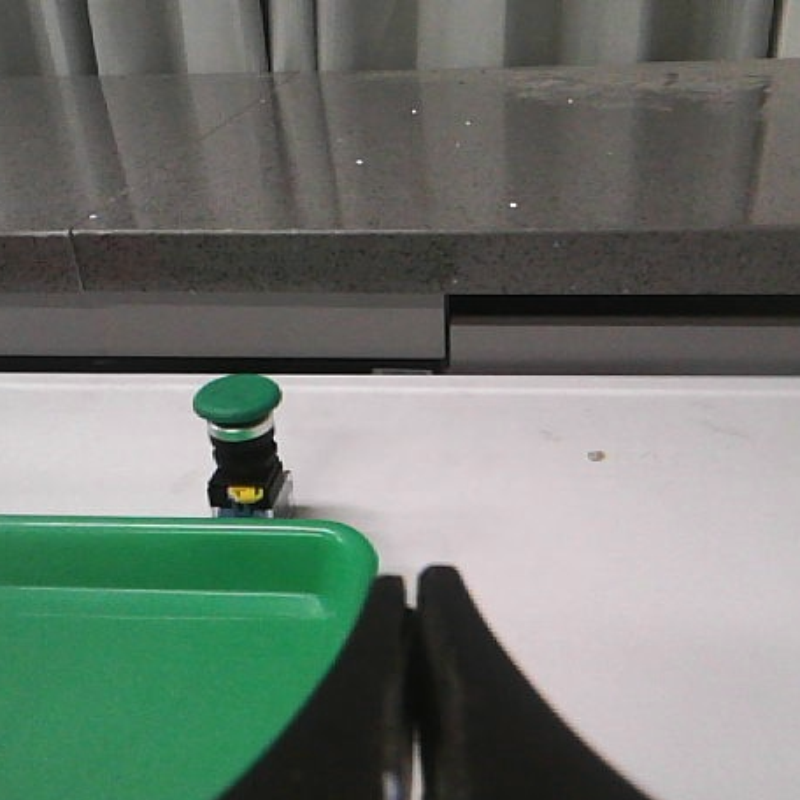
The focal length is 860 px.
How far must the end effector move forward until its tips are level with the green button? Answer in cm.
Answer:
Around 25.4 cm.
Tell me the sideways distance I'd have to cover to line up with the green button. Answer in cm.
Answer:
7.8 cm left.
